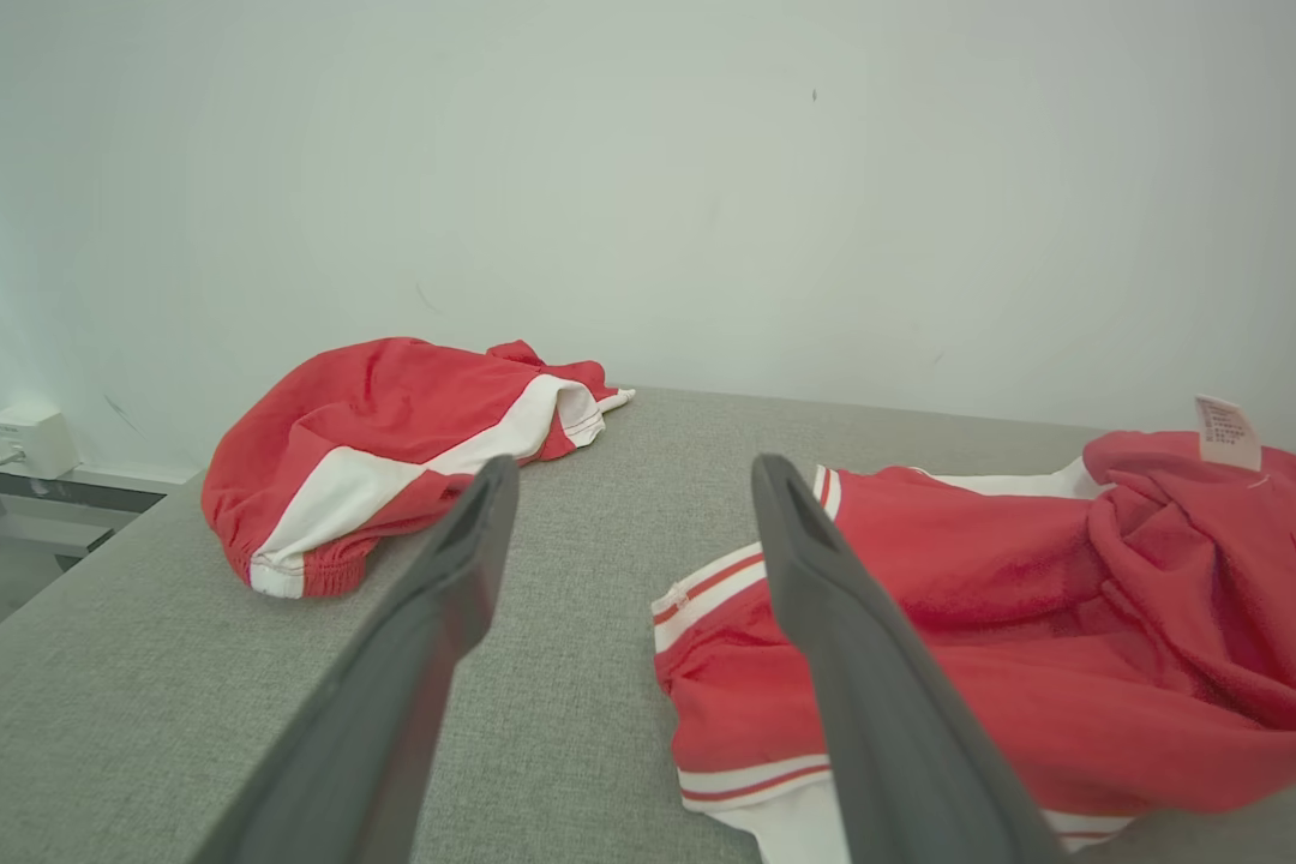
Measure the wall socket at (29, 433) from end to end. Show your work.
Actual size ≈ 10.9 cm
Opposite edges: (17, 404), (48, 478)
Apparent size = √((48 − 17)² + (478 − 404)²) = 80 px
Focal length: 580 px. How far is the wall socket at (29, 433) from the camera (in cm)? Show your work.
Distance from the camera = focal length × actual size / apparent size = 580 × 10.9 / 80 = 79.0 cm
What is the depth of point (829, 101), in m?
0.55
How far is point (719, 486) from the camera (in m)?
0.35
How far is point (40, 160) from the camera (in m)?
0.63
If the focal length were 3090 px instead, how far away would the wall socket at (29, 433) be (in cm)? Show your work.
Distance from the camera = focal length × actual size / apparent size = 3090 × 10.9 / 80 = 421.0 cm
